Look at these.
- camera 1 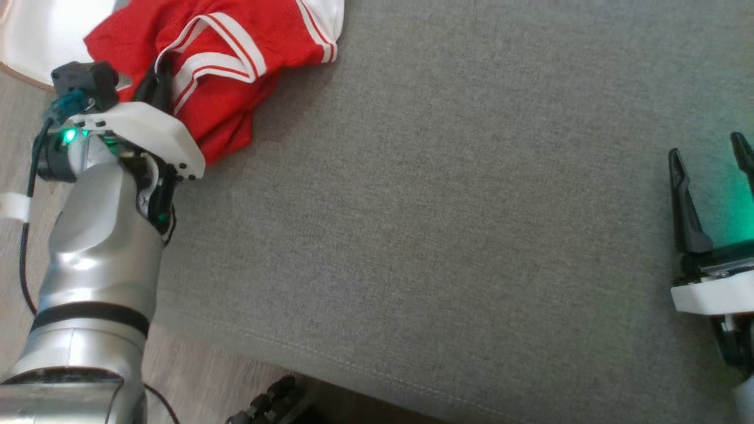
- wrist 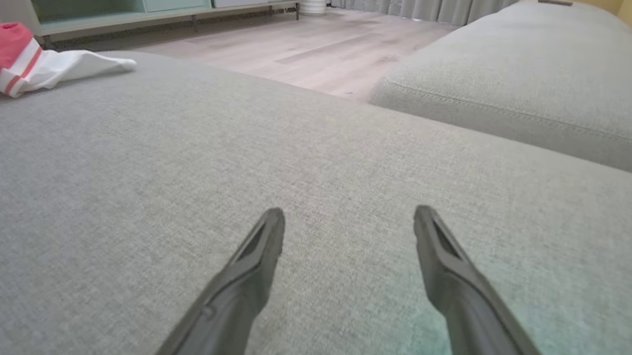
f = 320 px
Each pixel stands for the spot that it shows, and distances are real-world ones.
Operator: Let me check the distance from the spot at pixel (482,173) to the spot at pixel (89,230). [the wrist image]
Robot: 7.8 in
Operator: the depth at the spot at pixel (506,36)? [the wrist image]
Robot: 25.3 in
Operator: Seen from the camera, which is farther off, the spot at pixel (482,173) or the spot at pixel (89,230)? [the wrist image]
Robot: the spot at pixel (482,173)
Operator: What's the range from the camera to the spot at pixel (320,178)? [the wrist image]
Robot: 6.7 in
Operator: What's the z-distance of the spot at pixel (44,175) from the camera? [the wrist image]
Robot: 6.9 in
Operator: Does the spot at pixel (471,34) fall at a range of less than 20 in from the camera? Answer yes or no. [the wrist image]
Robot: no
